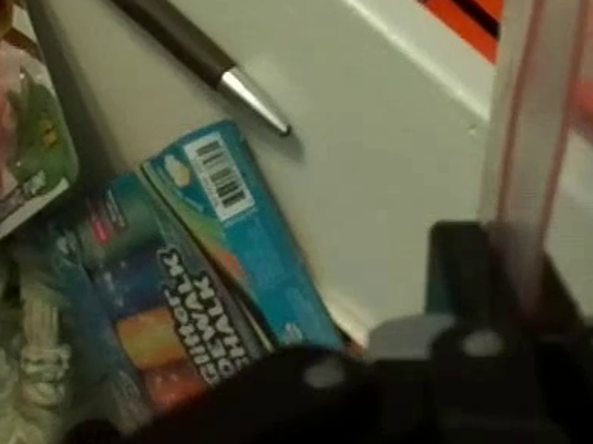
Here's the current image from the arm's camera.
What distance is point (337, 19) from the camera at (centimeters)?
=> 30.0 centimeters
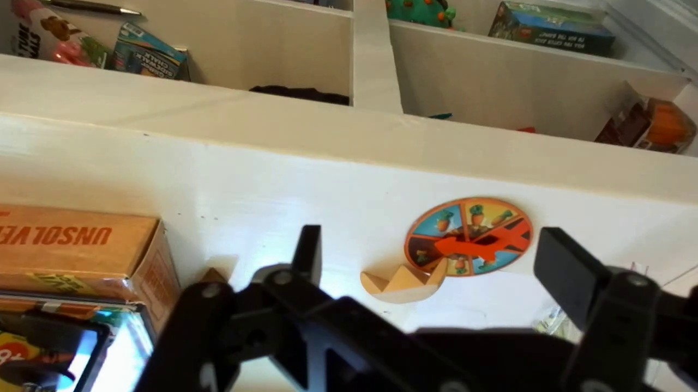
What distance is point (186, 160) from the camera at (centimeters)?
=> 25.0 centimeters
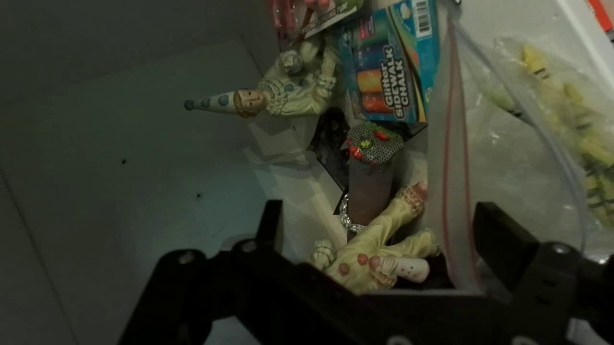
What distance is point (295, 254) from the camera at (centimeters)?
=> 53.0 centimeters
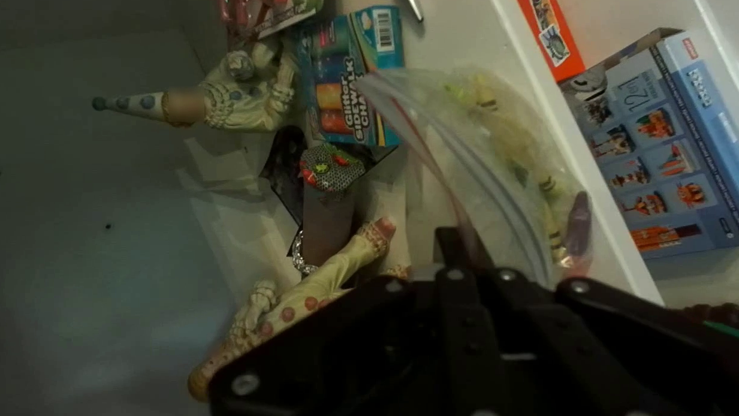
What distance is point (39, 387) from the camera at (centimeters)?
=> 42.9 centimeters
